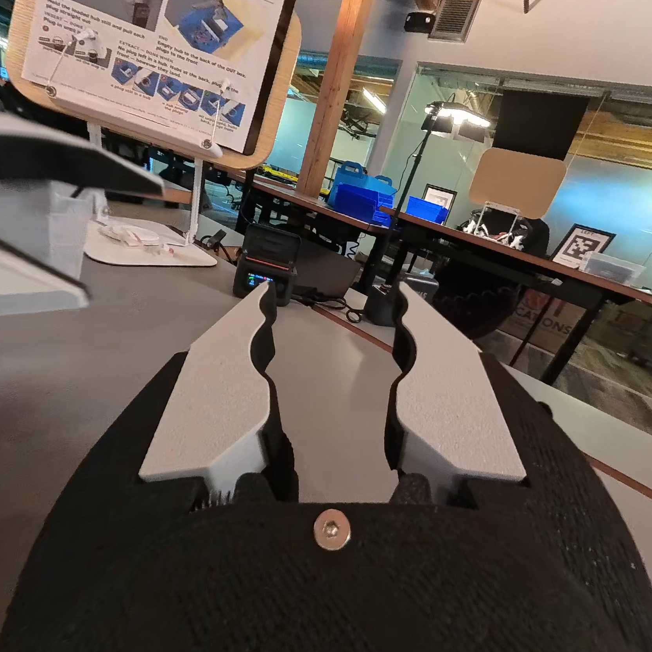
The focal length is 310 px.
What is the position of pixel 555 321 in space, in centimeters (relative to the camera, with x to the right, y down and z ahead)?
(245.0, -5.6, 327.4)

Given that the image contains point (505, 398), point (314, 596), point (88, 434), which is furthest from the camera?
point (88, 434)

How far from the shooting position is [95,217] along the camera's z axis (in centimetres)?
50.4

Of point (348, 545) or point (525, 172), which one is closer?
point (348, 545)

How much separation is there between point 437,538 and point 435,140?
4160mm

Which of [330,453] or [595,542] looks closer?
[595,542]

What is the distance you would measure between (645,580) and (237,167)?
49.6 centimetres

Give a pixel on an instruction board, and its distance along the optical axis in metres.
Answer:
[154, 38], 0.398 metres

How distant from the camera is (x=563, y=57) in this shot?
2681 mm

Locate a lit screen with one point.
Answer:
[258,278]

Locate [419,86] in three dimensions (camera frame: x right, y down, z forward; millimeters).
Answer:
(1097, -2783, 3501)

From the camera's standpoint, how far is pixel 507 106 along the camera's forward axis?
1169 mm

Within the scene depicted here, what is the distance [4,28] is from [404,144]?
619.5 cm

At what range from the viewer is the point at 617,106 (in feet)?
8.761

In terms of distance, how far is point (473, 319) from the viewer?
169.7 centimetres

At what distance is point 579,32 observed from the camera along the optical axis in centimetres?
258.8

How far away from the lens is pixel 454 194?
236.2cm

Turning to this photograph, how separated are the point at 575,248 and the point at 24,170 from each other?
267.5cm

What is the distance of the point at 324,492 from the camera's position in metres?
0.195
